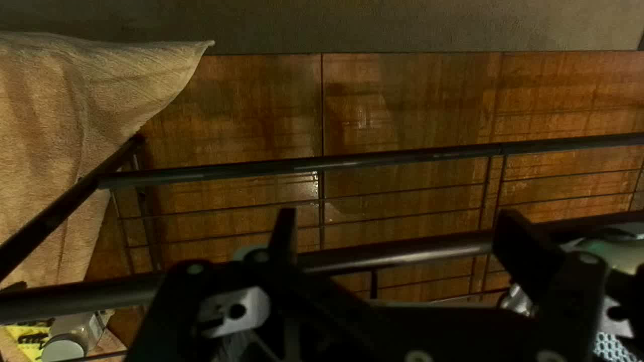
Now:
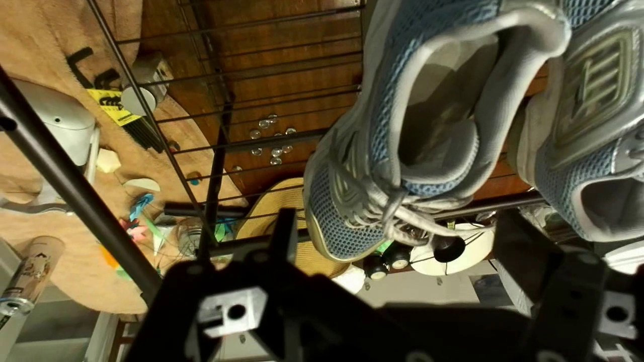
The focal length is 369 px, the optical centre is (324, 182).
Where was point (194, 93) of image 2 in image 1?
[136, 323]
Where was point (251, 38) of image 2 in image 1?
hidden
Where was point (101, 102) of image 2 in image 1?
[20, 340]
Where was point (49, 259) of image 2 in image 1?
out of view
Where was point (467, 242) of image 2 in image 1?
out of view
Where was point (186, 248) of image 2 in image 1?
out of view
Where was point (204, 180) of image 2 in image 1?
out of view
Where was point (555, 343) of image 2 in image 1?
on the gripper
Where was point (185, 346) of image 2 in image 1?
on the gripper
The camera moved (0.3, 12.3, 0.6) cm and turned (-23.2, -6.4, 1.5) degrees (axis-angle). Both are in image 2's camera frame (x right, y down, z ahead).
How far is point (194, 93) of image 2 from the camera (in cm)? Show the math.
Match in image 1: (136, 323)
Lens distortion: small
Without the rotation = (136, 323) rotated by (23.2, 6.4, -1.5) degrees = (197, 168)
Disparity in y = 168 - 93 = 75 px
Pixels from centre = 168 - 182 = -14 px
Depth = (focal length * move down - pixels from centre * move ahead) / disparity = (369 * 12.3 - (-14) * 0.6) / 75 = (4538.7 - (-8.4)) / 75 = 4547.1 / 75 = 60.6 cm
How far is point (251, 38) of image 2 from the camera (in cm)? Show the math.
Match in image 1: hidden, so can't triangulate
Estimated depth ≈ 55.1 cm
